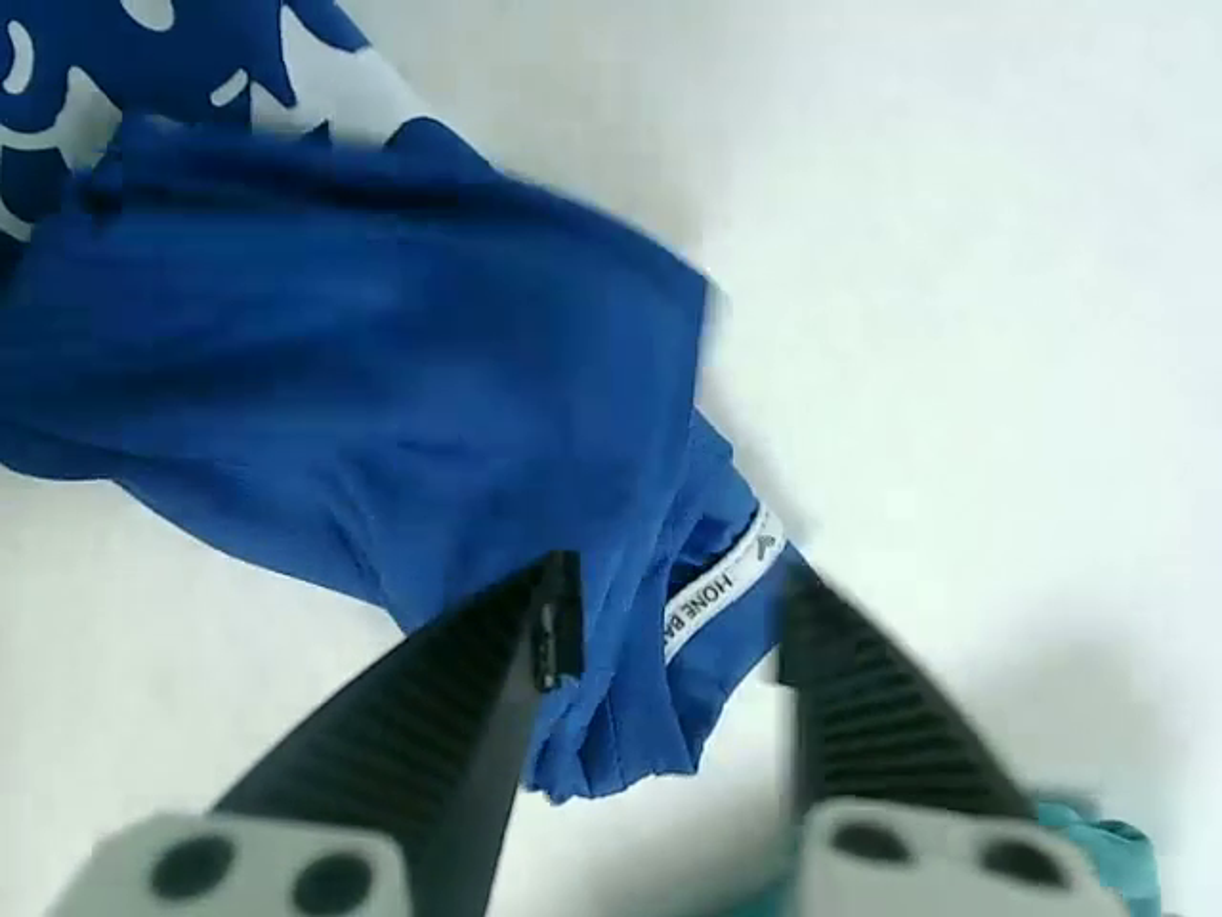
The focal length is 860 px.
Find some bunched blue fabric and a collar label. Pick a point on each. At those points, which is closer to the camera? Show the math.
Bunched blue fabric: pixel (384, 363), depth ≈ 16.7 cm
Collar label: pixel (726, 574), depth ≈ 19.0 cm
Compare the depths: 16.7 < 19.0
Closer: bunched blue fabric
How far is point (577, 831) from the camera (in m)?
0.23
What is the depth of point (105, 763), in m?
0.21
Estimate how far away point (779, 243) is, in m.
0.18
